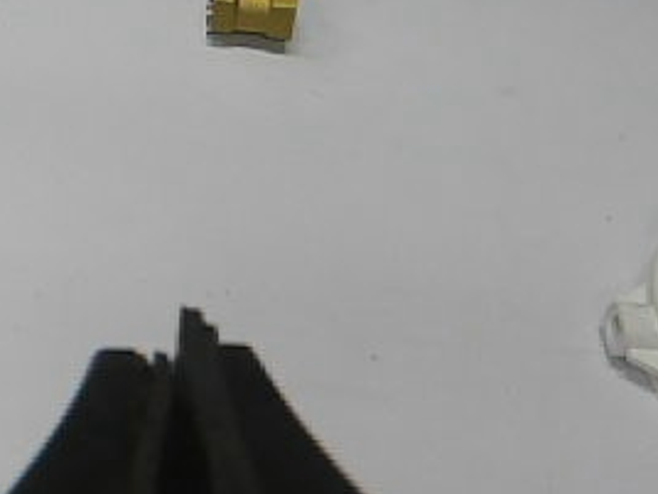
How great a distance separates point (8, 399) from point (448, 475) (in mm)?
133

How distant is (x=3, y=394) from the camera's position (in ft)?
1.178

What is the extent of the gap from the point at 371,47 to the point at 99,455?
1.342ft

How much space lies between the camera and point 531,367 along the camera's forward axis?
407 millimetres

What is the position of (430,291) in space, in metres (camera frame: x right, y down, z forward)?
(0.034, 0.015, 0.419)

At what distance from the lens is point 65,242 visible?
40.0 centimetres

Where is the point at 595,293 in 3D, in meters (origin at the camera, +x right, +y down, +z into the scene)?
(0.090, 0.015, 0.434)

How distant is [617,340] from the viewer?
1.355 ft

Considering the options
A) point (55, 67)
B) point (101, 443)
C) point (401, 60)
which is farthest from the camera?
point (401, 60)

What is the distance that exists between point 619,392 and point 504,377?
3.7 cm

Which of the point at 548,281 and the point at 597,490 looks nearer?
the point at 597,490

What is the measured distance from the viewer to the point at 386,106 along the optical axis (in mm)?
474

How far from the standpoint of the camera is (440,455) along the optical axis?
378 mm

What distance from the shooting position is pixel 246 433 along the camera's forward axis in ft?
0.338

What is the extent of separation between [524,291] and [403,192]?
55 millimetres

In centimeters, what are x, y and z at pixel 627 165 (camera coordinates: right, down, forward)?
(11.2, -3.2, 47.9)

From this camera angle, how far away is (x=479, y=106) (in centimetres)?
48.5

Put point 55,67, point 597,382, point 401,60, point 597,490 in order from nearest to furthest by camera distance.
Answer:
point 597,490 → point 597,382 → point 55,67 → point 401,60

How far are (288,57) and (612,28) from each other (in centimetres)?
14.7

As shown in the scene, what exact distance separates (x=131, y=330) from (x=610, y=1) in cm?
27.9

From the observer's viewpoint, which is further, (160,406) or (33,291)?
(33,291)

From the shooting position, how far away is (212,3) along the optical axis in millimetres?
470
